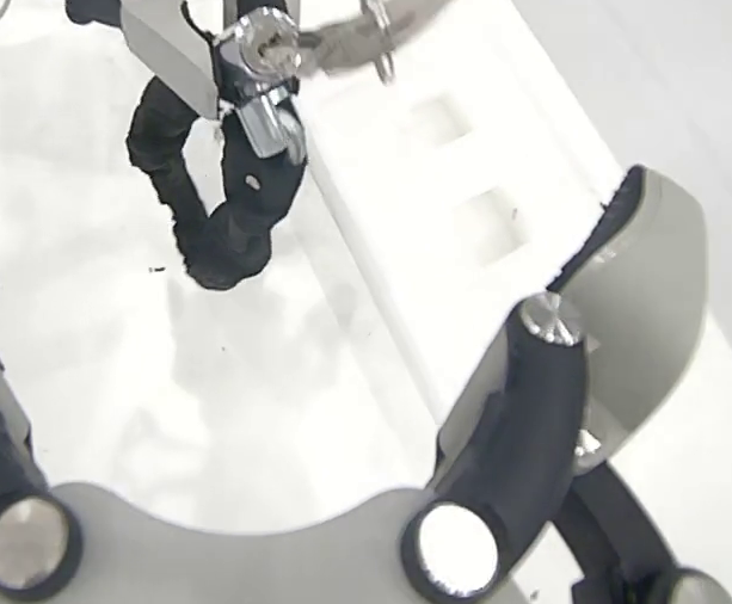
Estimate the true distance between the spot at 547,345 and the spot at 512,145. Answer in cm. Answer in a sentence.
The vector from the spot at 547,345 to the spot at 512,145 has a length of 40.9 cm.
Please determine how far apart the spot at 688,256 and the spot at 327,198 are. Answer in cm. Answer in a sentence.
The Euclidean distance from the spot at 688,256 to the spot at 327,198 measures 37.6 cm.
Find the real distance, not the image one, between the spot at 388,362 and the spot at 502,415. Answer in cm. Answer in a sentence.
The real-world distance between the spot at 388,362 and the spot at 502,415 is approximately 38.5 cm.
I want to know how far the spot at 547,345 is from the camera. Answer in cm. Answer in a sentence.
The camera depth at the spot at 547,345 is 8.9 cm.
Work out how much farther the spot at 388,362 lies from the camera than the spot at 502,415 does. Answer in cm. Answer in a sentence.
The spot at 388,362 is more remote from the camera than the spot at 502,415 by 38.3 cm.
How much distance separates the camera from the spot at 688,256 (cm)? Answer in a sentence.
In this image, the depth of the spot at 688,256 is roughly 9.7 cm.
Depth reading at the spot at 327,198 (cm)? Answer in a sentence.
From the lens, the spot at 327,198 is about 45.6 cm away.
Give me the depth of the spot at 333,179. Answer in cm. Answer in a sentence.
The camera's distance to the spot at 333,179 comes out to 42.1 cm.
